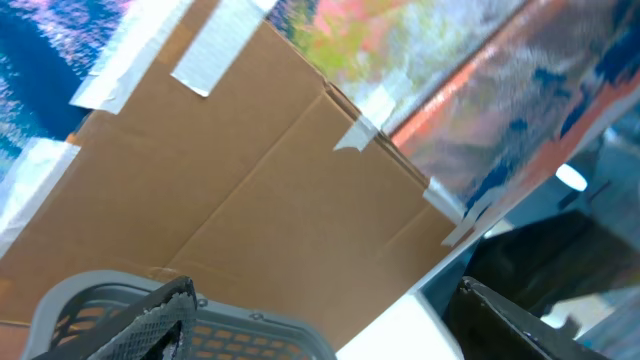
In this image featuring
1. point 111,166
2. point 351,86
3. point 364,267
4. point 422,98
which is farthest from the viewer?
point 364,267

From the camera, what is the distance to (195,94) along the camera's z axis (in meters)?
0.414

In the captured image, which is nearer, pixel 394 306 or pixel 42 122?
pixel 42 122

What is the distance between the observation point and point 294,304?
2.455 ft

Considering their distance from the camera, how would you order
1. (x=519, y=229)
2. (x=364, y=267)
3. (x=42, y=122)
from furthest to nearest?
(x=519, y=229) > (x=364, y=267) > (x=42, y=122)

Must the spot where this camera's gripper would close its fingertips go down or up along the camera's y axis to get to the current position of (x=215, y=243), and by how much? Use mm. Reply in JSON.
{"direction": "down", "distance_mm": 76}

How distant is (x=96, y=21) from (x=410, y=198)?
582mm

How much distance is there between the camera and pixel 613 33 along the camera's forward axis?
628 mm

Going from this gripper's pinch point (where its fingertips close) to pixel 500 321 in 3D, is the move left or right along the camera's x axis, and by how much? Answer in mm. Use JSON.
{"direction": "right", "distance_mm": 40}

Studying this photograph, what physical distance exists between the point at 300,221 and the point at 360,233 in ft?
0.490

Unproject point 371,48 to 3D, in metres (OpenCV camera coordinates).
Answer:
(0.072, -0.193, 0.474)

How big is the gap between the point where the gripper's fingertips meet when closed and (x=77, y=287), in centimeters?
34.9

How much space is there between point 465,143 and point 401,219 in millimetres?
206

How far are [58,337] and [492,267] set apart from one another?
991mm

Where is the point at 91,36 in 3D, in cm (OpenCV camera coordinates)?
(-25.2, -15.7, 35.0)

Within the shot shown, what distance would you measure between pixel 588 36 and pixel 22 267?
3.370ft

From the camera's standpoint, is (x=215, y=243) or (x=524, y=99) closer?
(x=215, y=243)

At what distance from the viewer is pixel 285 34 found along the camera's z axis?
1.375 feet

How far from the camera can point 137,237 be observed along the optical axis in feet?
1.646

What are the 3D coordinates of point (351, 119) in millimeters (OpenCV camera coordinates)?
(46, -97, 520)

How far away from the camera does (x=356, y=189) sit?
2.005 ft

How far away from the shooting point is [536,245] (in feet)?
3.060

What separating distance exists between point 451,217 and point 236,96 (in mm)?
581

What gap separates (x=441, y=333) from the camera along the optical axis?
0.830 metres

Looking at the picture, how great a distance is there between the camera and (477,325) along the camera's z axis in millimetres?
81

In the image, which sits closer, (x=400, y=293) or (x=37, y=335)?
(x=37, y=335)

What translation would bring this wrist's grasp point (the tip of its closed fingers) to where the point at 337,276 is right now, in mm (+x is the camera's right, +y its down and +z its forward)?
(35, 186, 648)
